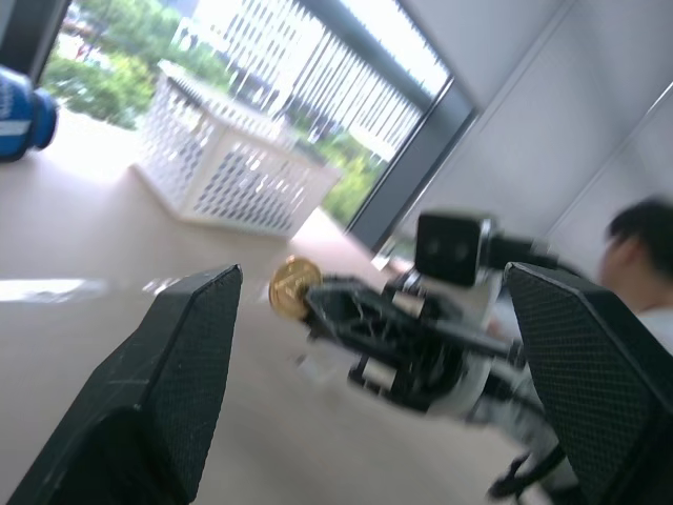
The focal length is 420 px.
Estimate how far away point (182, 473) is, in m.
0.07
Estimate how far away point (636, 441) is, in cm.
6.0
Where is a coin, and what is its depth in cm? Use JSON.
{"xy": [293, 286], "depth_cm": 19.4}
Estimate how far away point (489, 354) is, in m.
0.20
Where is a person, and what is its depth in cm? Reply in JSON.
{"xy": [643, 254], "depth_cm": 87.9}
